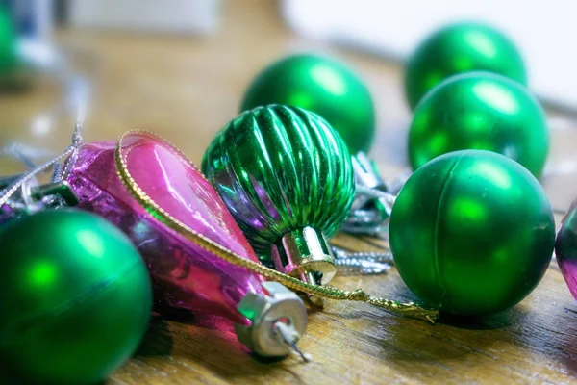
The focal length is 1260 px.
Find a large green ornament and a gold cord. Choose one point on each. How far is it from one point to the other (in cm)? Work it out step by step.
Large green ornament: at (285, 186), depth ≈ 27.6 cm
Gold cord: at (247, 263), depth ≈ 25.7 cm
Offset in the image plane ≈ 1.8 cm
Depth offset = 27.6 - 25.7 = 1.9 cm
Total distance = √(offset in the image plane² + depth offset²) = √(1.8² + 1.9²) = 2.6 cm
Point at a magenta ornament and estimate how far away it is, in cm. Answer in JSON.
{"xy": [179, 253], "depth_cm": 25.9}
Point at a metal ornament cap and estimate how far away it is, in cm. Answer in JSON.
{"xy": [269, 319], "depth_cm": 25.0}
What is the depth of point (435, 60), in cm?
36.6
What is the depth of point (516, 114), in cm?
31.8
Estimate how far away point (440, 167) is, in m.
0.271
